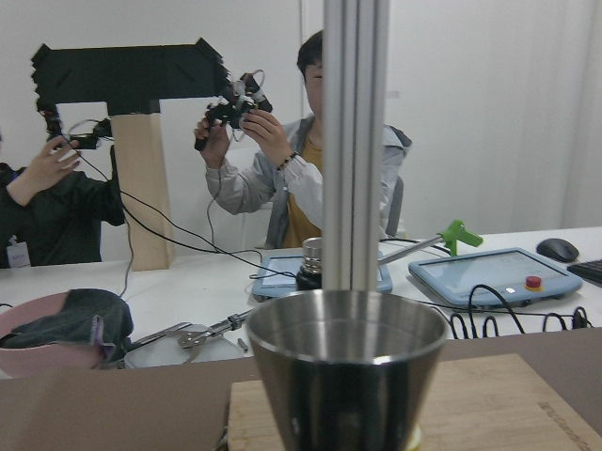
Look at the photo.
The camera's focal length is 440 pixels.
the aluminium post @ [352, 140] distance from viewpoint:
46 cm
distance camera to the steel cone @ [344, 372]:
17 cm
true distance the aluminium post @ [352, 140] to the steel cone @ [344, 372]:
33 cm
viewer distance to the spot at pixel [473, 76]:
242 cm
how much farther the spot at pixel [425, 62] is than the spot at pixel [181, 69]:
136 cm
